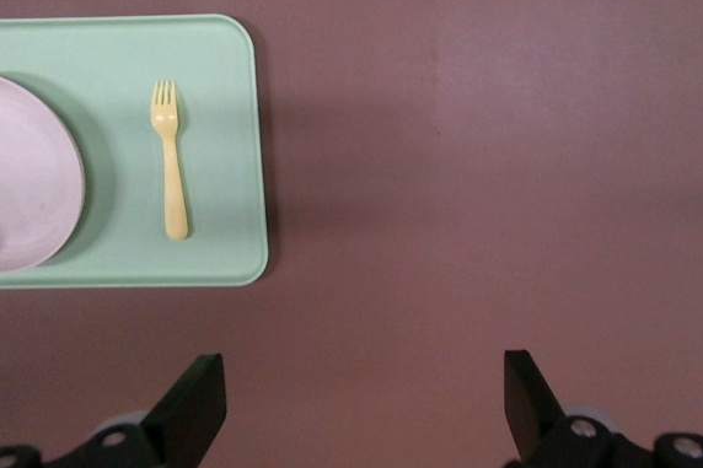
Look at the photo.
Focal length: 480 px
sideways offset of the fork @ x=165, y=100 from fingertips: 208 millimeters left
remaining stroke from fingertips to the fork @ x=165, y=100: 307 millimeters
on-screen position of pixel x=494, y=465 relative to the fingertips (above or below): below
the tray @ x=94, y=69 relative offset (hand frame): 277 millimeters left; 136 millimeters up; 310 millimeters forward
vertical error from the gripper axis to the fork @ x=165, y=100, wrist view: 107 millimeters up
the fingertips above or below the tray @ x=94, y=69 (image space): below
